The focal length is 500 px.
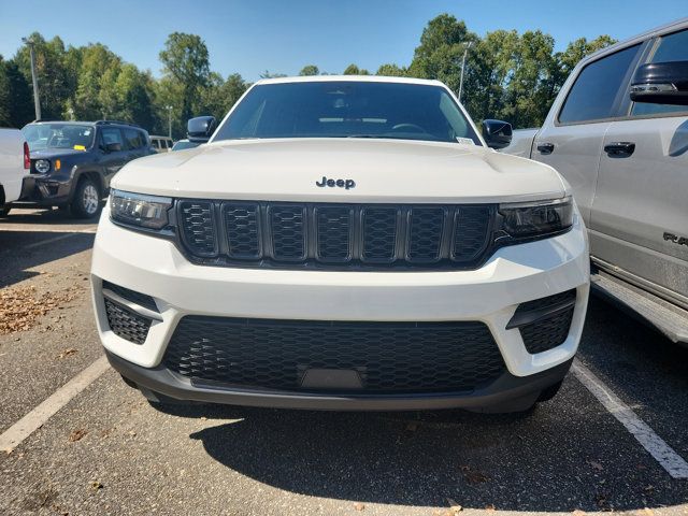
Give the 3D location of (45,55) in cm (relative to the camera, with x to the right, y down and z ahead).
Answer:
(-4196, -2851, 7031)

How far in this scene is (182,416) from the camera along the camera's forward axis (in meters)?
2.54

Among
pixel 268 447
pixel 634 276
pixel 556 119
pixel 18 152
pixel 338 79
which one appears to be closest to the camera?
pixel 268 447

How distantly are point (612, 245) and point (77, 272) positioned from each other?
5.16 m

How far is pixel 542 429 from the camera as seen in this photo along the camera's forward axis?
8.13ft

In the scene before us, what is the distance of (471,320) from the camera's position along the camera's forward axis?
176 centimetres

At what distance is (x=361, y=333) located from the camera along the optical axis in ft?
5.74

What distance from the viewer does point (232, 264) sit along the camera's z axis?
182 centimetres

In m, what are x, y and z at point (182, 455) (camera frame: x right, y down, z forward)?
(-0.73, 0.89, 2.25)

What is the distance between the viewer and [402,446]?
2320 mm

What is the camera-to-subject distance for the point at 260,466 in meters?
2.18

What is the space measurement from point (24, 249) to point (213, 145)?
5.13 meters

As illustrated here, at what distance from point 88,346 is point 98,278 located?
1.69m

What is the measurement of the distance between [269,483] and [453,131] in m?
2.22

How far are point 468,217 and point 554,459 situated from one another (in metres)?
1.23

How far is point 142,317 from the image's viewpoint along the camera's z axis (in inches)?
74.7

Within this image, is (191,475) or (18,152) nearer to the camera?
(191,475)

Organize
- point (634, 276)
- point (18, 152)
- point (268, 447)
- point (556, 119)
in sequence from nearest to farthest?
point (268, 447), point (634, 276), point (556, 119), point (18, 152)

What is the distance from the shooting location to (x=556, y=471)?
2.17 metres

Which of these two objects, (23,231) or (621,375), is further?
(23,231)

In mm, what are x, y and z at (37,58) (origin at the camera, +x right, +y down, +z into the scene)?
(-43519, -28276, 70875)

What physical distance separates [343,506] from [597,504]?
1001 millimetres

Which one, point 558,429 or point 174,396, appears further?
point 558,429
